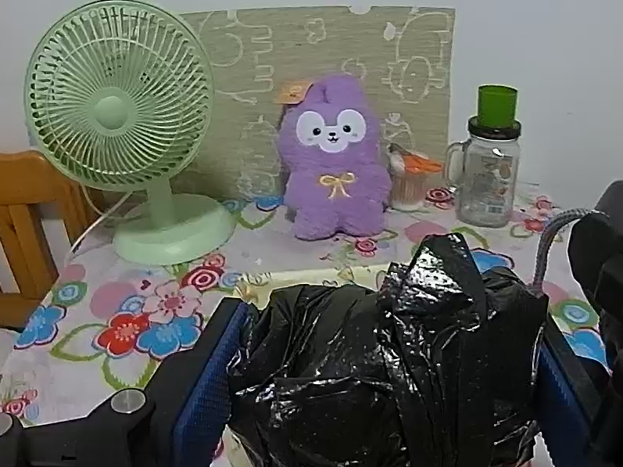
Query: Sweeping your eyes right to left across the picture, which one do you see second, the green desk fan or the purple plush toy?
Result: the green desk fan
Query: False or true: from the camera, it is false that the green desk fan is left of the purple plush toy?
Result: false
